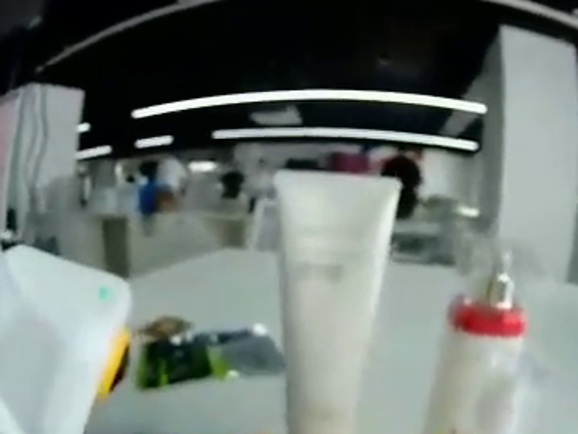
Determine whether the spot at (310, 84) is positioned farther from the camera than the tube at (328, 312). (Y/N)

Y

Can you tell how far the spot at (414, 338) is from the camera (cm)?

41.2

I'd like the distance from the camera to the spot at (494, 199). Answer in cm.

237.5

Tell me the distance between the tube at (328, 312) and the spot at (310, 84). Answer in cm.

383.3

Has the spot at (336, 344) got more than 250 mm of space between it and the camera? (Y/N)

N

